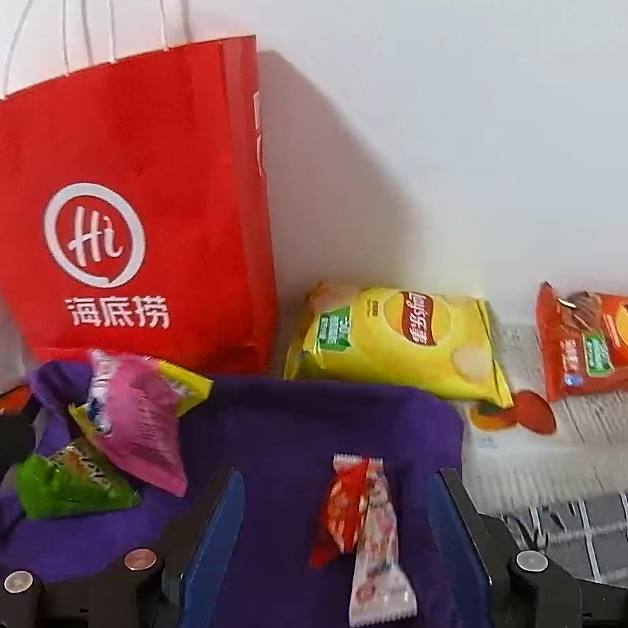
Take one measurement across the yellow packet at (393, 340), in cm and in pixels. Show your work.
Physical span ~ 16.7 cm
Endpoints: (300, 327), (494, 354)
Span in pixels = sqrt((494 - 300)**2 + (354 - 327)**2) = 196 px
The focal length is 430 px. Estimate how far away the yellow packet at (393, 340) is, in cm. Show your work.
Distance from the camera = focal length * physical span / span in pixels = 430 * 16.7 / 196 = 36.6 cm
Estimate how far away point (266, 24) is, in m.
0.236
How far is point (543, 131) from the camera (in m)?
0.291
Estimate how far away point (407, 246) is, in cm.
37.9
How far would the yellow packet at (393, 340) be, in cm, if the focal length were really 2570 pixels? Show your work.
Distance from the camera = focal length * physical span / span in pixels = 2570 * 16.7 / 196 = 219.0 cm
